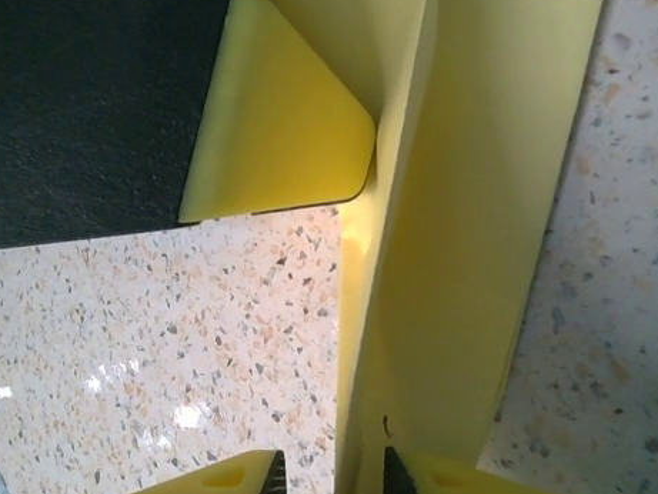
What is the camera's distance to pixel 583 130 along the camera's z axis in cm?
9.1

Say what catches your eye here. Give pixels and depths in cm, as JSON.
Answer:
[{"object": "folded paper", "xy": [483, 207], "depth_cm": 9.8}]

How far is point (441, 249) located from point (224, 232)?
0.065m

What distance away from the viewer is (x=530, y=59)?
9.4cm

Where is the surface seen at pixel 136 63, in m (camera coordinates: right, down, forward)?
(-0.026, -0.025, 0.076)

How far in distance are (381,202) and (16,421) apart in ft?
0.690

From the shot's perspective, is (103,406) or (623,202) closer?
(623,202)

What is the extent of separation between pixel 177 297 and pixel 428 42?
98mm

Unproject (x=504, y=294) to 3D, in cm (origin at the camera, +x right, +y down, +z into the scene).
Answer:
(3.1, 0.8, 9.7)

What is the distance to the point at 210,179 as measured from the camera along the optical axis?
3.17 inches

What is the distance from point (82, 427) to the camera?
198 millimetres

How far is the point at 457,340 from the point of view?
0.330 ft

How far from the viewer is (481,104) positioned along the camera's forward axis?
9.8 centimetres

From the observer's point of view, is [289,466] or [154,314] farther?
[154,314]

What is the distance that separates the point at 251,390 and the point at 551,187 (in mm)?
87

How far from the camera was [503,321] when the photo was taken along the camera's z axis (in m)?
0.098

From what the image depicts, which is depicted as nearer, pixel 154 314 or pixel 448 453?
pixel 448 453

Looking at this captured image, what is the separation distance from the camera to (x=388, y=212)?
0.104m
